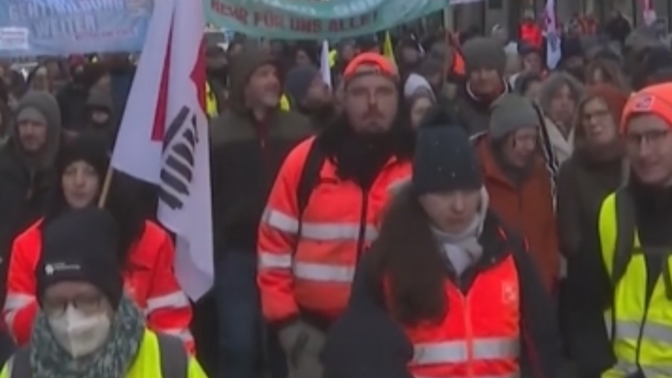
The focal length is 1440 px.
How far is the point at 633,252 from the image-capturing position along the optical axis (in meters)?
4.53

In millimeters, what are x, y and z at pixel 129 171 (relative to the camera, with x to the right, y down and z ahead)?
(-712, -62, 4916)

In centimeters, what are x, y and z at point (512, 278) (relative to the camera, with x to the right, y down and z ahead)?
(54, 28, 450)

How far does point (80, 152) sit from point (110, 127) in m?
4.64

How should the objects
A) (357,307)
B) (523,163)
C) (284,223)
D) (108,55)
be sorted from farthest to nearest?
(108,55) > (523,163) > (284,223) > (357,307)

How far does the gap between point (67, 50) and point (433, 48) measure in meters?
4.33

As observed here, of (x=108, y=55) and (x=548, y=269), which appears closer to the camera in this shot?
(x=548, y=269)

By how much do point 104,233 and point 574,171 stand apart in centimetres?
331

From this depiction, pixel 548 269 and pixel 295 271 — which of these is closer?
pixel 295 271

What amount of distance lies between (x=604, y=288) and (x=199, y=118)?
1.44 m

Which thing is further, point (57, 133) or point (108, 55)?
point (108, 55)

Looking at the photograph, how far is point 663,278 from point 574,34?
53.6 ft

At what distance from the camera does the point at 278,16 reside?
12.4 meters

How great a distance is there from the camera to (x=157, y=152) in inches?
193

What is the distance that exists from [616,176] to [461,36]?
482 inches

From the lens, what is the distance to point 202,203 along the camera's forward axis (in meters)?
4.87

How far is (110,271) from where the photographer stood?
359cm

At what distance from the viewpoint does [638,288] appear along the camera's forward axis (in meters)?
4.52

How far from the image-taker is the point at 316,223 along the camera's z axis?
5.61 meters

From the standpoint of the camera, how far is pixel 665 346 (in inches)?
175

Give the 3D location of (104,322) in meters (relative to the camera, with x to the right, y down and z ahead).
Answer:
(-0.58, 0.33, 3.55)

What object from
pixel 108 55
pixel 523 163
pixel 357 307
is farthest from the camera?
pixel 108 55

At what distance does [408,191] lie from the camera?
4568mm
